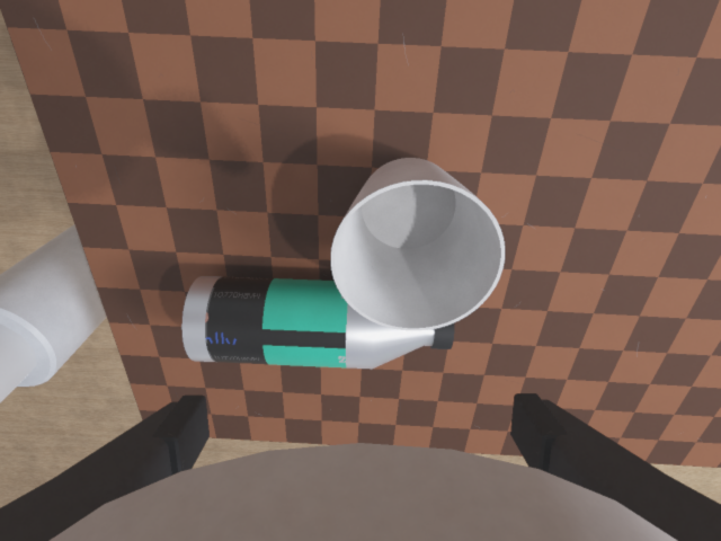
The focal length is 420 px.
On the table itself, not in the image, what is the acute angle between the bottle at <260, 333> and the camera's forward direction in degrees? 87 deg.
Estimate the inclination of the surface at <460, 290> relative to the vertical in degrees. 8 deg.
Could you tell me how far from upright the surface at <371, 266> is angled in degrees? 9 deg.
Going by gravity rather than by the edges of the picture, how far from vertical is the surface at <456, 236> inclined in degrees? 9 deg.
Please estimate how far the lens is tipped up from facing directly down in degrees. 31 deg.
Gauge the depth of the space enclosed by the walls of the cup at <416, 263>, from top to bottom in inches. 3.0 in.
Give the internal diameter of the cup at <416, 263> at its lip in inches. 3.4 in.
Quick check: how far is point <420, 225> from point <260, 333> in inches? 5.1 in.
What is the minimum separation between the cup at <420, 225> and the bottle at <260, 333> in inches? 0.6 in.
